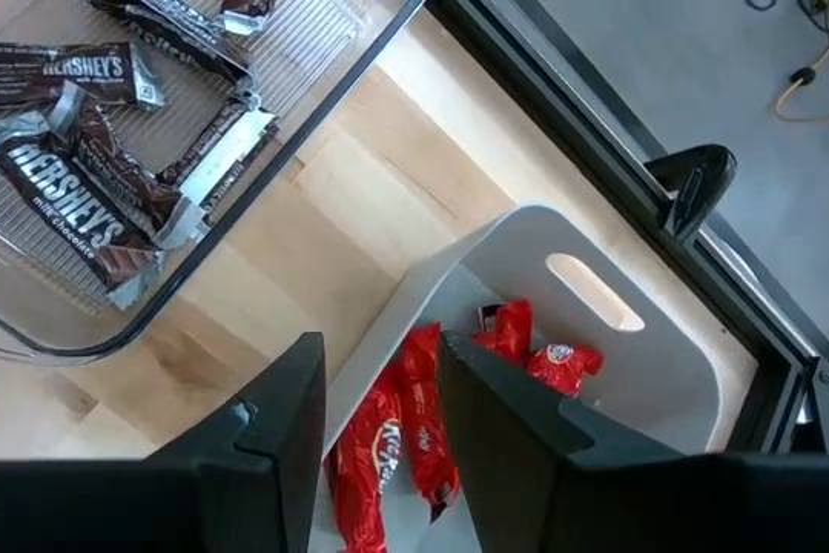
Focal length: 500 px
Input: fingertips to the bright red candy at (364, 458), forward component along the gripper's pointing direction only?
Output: The bright red candy at (364, 458) is 0.084 m ahead.
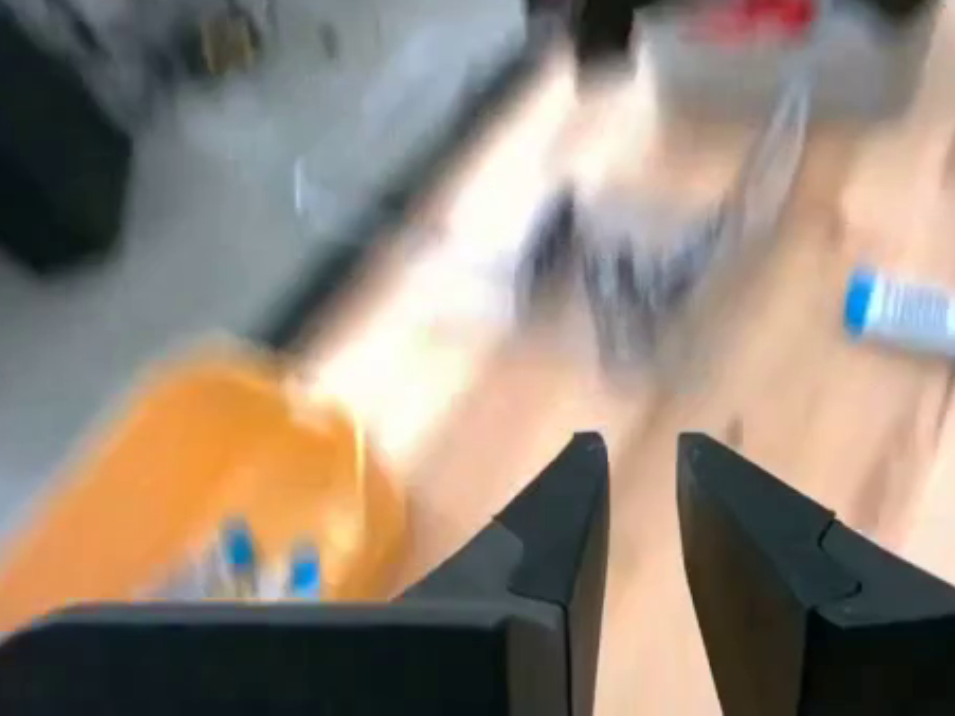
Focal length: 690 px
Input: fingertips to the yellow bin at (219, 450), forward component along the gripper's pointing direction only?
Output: The yellow bin at (219, 450) is 0.227 m ahead.
